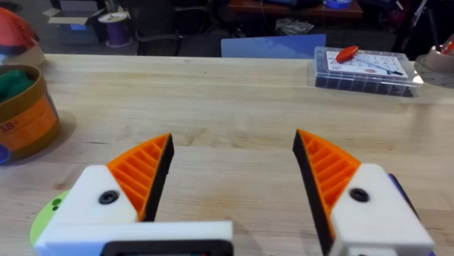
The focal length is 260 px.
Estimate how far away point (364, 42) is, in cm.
277.1
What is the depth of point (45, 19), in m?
3.66
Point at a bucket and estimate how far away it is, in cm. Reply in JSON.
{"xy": [29, 116], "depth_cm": 36.2}
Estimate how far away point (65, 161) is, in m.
0.38
